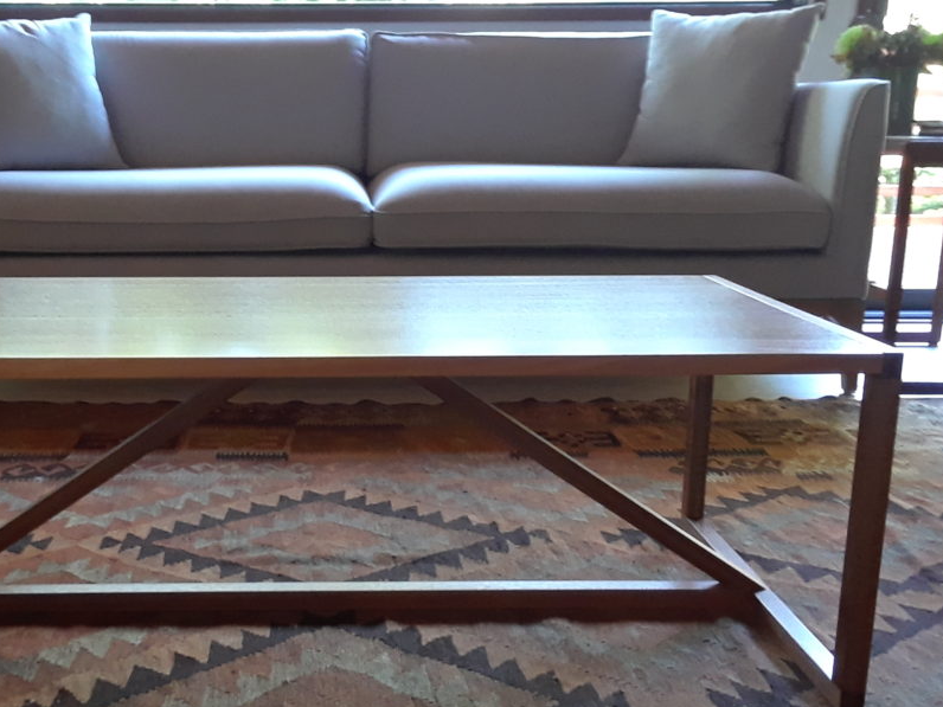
The estimate for the length of the sofa seat cushion @ x=597, y=206 is 0.79 m.
Of the white throw pillow @ x=21, y=94 and the mahogany coffee table @ x=329, y=346, the camera is farther from the white throw pillow.
The estimated depth of the sofa seat cushion @ x=597, y=206 from the camera is 2.63 m.
